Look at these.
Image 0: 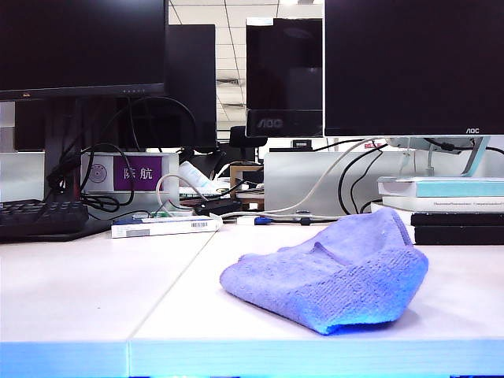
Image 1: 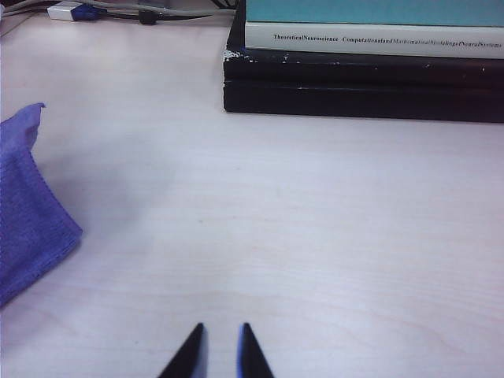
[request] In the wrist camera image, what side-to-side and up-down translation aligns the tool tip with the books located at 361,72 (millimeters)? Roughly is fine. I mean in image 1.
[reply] Right by 99 millimetres, up by 1 millimetre.
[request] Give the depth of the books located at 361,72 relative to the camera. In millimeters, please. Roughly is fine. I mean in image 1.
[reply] About 326 millimetres.
